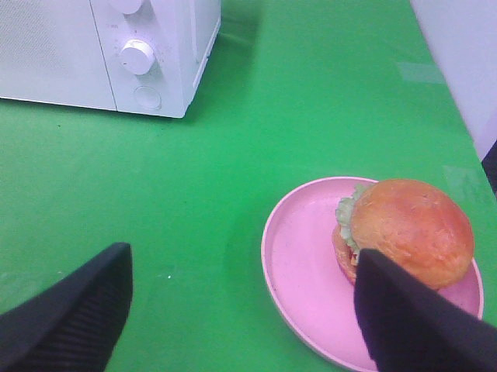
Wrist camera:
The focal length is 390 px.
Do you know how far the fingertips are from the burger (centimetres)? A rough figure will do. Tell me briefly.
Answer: 23 cm from the fingertips.
